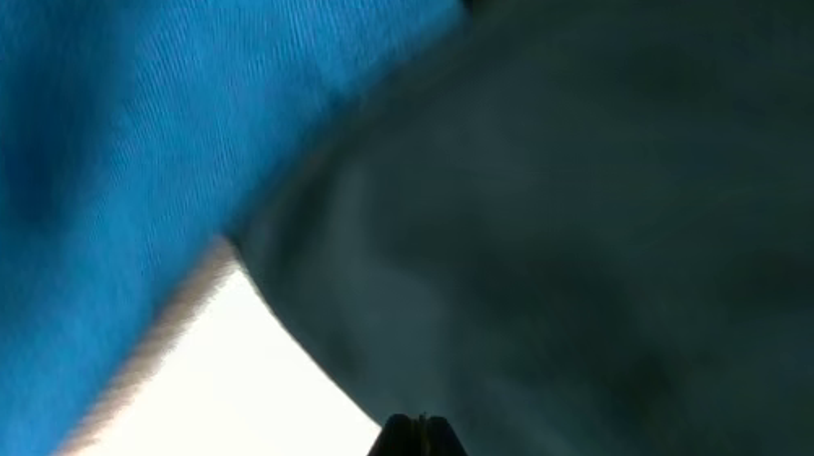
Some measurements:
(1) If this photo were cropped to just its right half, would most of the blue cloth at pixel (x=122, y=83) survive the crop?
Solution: No
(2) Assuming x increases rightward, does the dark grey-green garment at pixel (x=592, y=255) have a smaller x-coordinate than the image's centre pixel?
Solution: No
